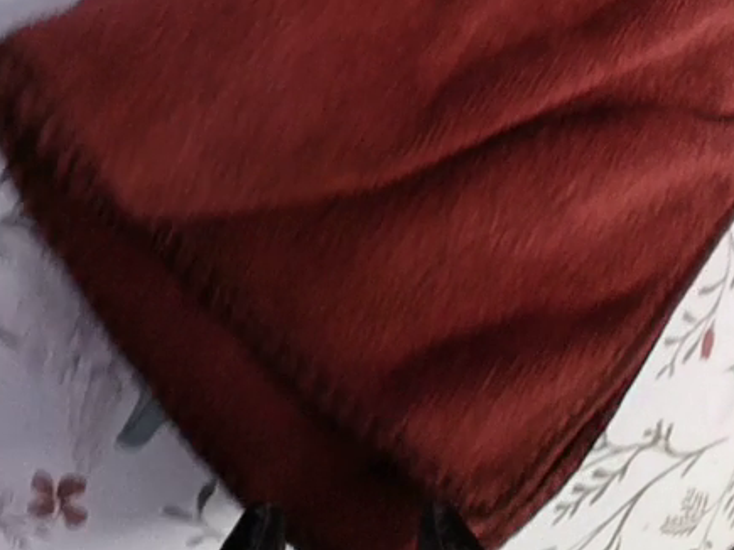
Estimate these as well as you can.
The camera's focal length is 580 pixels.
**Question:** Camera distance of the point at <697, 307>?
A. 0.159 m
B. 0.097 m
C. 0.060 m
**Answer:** A

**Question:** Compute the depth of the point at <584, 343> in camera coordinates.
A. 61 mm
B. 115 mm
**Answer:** B

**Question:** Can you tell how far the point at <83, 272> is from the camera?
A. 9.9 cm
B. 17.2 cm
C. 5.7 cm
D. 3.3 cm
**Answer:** A

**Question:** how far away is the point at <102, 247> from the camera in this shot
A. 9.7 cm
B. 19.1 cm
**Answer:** A

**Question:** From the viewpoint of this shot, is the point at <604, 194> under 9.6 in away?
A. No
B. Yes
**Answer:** B

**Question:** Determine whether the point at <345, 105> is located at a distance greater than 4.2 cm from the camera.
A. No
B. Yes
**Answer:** B

